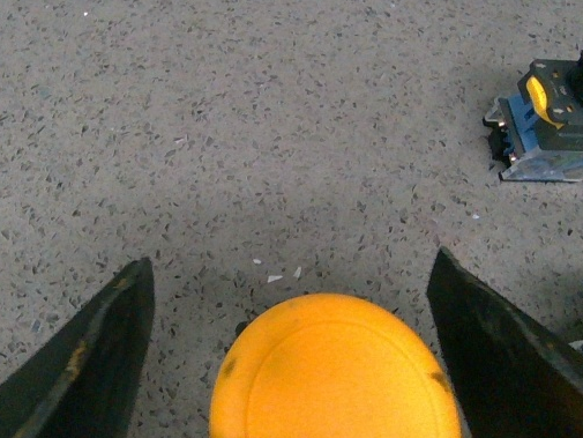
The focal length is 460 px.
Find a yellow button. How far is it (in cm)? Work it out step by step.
Location: (328, 368)
Endpoints: (221, 368), (440, 368)
Span in pixels = 440 − 221 = 219 px
Actual span ≈ 3.5 cm
Depth = focal length × actual span ÷ span in pixels = 460 × 3.5 ÷ 219 = 7.4 cm
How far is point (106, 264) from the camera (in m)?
0.152
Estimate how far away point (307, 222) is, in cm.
16.4
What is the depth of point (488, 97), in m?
0.196
